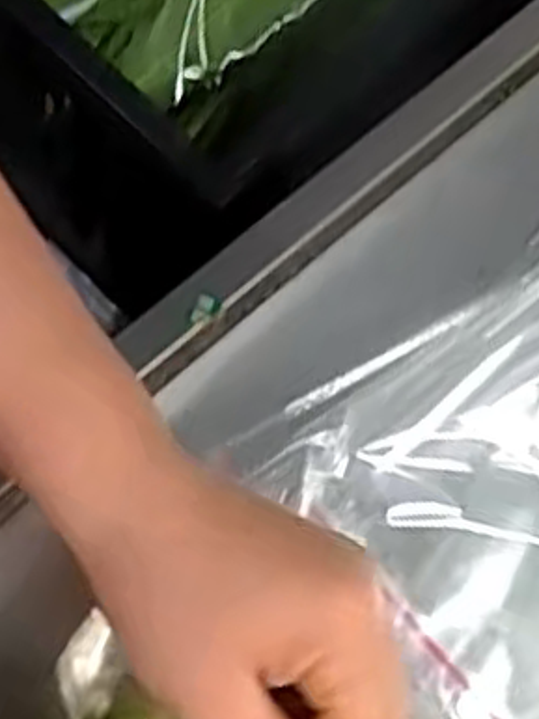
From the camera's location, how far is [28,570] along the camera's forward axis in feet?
1.660

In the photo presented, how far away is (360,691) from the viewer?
1.093 ft

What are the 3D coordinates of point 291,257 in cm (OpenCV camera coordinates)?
(1.0, -4.5, 52.4)

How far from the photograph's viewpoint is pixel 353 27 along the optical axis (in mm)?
648

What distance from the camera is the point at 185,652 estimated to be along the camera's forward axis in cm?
33.5

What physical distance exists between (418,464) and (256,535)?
0.151 m

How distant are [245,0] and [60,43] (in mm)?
147

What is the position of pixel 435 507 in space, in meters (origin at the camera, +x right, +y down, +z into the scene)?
(0.062, 0.055, 0.471)

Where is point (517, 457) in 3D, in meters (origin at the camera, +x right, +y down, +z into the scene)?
(0.096, 0.037, 0.487)

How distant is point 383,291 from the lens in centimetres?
52.9

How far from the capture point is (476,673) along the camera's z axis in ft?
1.557

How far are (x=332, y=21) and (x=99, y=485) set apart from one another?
0.396 metres

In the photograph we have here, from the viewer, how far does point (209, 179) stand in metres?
0.522

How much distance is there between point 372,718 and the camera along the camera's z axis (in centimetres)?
33.4

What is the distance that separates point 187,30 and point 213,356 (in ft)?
0.747

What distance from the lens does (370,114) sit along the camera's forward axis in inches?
21.90

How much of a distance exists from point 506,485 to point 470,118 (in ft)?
0.572
